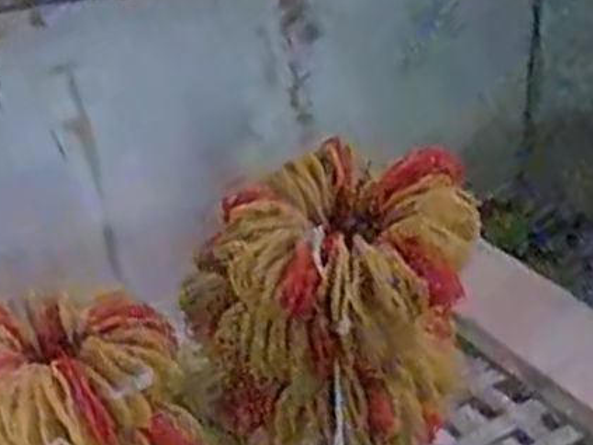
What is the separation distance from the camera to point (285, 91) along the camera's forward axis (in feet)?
5.791

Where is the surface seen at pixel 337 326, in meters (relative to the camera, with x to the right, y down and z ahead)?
(0.028, 0.072, 0.706)

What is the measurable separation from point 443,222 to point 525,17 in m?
1.325

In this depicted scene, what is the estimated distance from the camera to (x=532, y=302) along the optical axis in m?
1.000

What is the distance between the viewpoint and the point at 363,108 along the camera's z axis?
1.876 m

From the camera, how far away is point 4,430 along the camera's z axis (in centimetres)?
67.1

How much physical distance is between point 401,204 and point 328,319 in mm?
93

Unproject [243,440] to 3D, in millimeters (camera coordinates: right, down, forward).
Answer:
(-43, 174, 804)

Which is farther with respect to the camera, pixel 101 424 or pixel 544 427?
pixel 544 427

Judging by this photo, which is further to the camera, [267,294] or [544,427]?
[544,427]

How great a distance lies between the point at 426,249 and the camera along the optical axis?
68.3cm

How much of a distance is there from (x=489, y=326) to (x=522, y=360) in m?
0.047

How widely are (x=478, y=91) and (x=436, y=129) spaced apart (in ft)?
0.348

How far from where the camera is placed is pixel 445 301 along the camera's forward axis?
2.345 feet

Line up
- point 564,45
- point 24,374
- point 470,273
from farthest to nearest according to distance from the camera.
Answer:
point 564,45, point 470,273, point 24,374

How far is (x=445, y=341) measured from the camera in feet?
2.465

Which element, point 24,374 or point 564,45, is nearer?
point 24,374

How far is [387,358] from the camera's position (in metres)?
0.729

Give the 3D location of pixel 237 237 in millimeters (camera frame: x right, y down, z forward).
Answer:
(-42, 11, 717)

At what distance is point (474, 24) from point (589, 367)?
1.011 m

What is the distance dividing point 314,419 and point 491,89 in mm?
1313

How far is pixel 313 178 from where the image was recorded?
72.4cm

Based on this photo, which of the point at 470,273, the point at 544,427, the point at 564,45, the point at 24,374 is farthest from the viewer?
the point at 564,45
